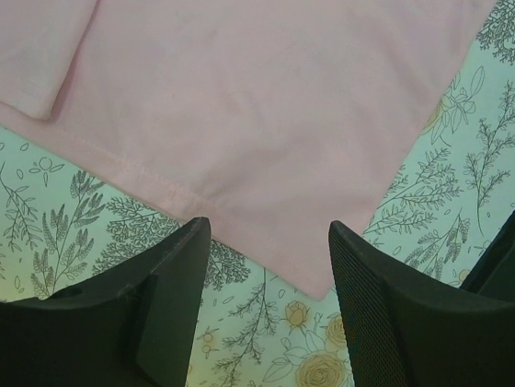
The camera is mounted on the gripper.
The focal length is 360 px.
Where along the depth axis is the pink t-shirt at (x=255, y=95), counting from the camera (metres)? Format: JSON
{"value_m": 0.240}

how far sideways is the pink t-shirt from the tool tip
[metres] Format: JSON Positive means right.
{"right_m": -0.009}

